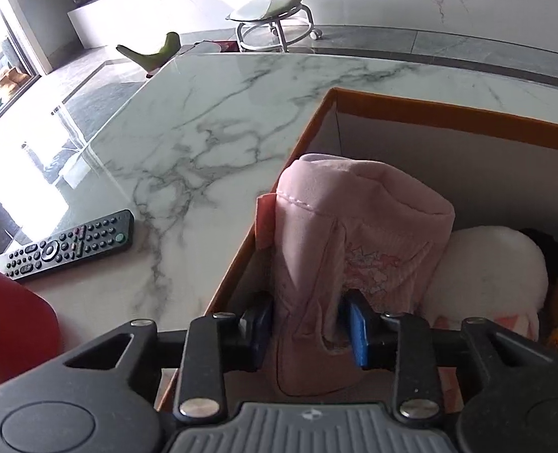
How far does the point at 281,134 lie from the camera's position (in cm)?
36.7

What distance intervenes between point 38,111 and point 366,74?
200.0 cm

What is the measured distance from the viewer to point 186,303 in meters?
0.28

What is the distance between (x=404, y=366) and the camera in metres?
0.07

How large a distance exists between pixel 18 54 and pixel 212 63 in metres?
2.44

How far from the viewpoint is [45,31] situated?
73.76 inches

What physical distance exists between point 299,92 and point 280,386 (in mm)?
338

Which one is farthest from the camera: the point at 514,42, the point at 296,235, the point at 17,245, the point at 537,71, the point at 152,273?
the point at 514,42

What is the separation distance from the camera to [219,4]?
1.45m

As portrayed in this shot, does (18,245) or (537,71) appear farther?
(537,71)

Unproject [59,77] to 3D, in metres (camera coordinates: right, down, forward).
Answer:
(-1.378, -0.893, 1.900)

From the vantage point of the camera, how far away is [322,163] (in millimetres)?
134

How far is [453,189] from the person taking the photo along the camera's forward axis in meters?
0.21

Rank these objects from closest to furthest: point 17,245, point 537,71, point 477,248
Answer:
point 477,248
point 17,245
point 537,71

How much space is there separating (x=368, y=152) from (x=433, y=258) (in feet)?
0.28

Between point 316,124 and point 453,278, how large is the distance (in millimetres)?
105

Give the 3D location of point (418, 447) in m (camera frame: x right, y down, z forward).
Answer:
(0.023, 0.038, 0.053)

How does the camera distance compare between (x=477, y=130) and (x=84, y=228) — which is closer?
(x=477, y=130)

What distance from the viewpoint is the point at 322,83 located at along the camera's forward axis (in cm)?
40.7

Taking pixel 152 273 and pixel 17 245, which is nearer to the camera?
pixel 152 273

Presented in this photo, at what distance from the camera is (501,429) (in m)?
0.05

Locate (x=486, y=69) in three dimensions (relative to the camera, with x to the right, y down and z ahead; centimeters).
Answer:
(67.0, -50.9, 100.7)

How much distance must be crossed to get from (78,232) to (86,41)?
229.5cm
